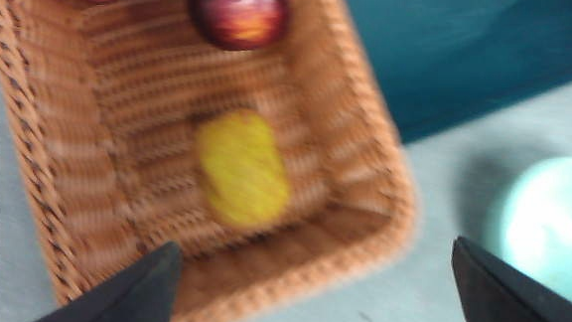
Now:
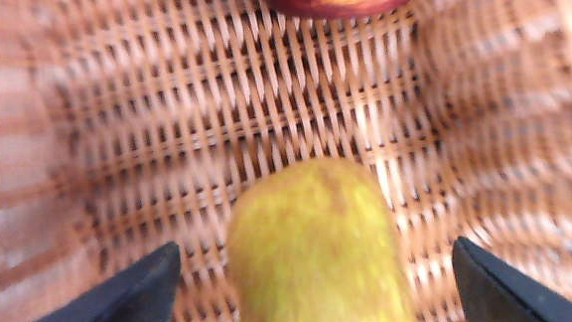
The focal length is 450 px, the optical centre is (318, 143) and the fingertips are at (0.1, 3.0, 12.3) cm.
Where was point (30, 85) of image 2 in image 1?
[80, 87]
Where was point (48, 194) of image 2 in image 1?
[94, 139]
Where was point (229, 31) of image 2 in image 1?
[185, 61]
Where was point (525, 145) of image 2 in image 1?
[337, 105]
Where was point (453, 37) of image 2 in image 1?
[301, 62]
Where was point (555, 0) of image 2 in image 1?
[334, 35]
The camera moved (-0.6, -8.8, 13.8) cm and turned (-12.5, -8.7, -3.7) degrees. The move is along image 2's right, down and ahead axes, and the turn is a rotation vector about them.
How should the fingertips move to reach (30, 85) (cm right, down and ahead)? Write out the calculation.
Same point in image 1: (80, 87)
Lens distortion: small
With the camera's turn undone = (80, 87) rotated by (12.5, 8.7, 3.7) degrees = (159, -23)
Disparity in x = 159 - 30 = 129 px
Pixels from centre = 159 - 318 = -159 px
Depth = (focal length * move right - pixels from centre * move ahead) / disparity = (450 * (-0.6) - (-159) * 13.8) / 129 = (-270 - (-2194.2)) / 129 = 1924.2 / 129 = 14.9 cm
Right of the camera = (x - centre x) * depth / focal length = (30 - 318) * 14.9 / 450 = -9.5 cm
Down from the camera = (y - centre y) * depth / focal length = (85 - 143) * 14.9 / 450 = -1.9 cm
Offset = (right, down, depth) - fingertips = (-9.5, -1.9, 14.9) - (0.1, 3.0, 12.3) = (-9.6, -4.9, 2.6) cm
Between the fingers? no
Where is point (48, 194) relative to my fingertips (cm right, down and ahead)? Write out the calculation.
Same point in image 1: (94, 139)
Lens distortion: small
With the camera's turn undone = (94, 139) rotated by (12.5, 8.7, 3.7) degrees = (173, 30)
Disparity in y = 30 - 194 = -164 px
Pixels from centre = 30 - 143 = -113 px
Depth = (focal length * move down - pixels from centre * move ahead) / disparity = (450 * (-8.8) - (-113) * 13.8) / (-164) = (-3960 - (-1559.4)) / (-164) = -2400.6 / (-164) = 14.6 cm
Right of the camera = (x - centre x) * depth / focal length = (48 - 318) * 14.6 / 450 = -8.8 cm
Down from the camera = (y - centre y) * depth / focal length = (194 - 143) * 14.6 / 450 = 1.7 cm
Offset = (right, down, depth) - fingertips = (-8.8, 1.7, 14.6) - (0.1, 3.0, 12.3) = (-8.9, -1.3, 2.3) cm
Between the fingers? no
